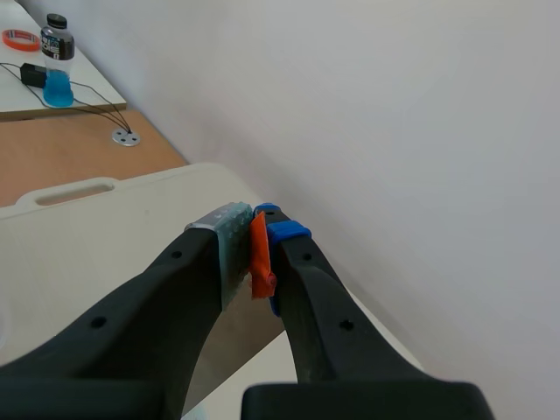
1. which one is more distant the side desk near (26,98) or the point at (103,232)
The side desk near (26,98).
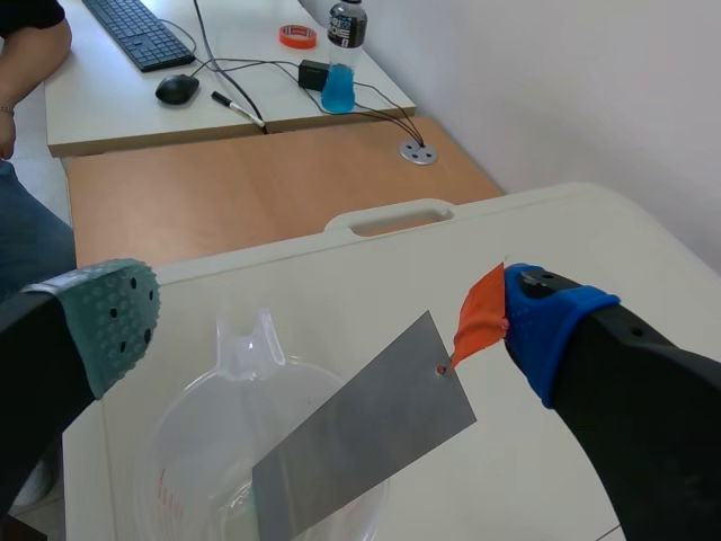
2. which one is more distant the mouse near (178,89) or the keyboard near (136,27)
The keyboard.
